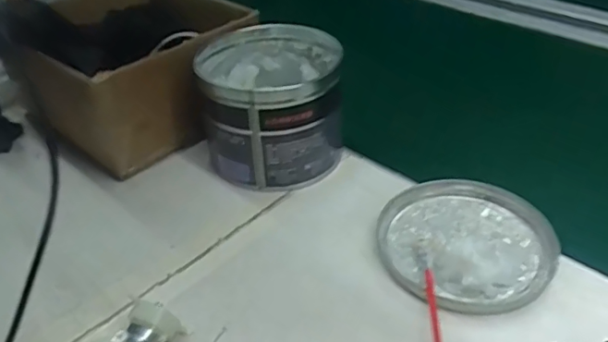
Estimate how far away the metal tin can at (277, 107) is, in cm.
49.5
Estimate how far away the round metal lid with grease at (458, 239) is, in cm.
41.6
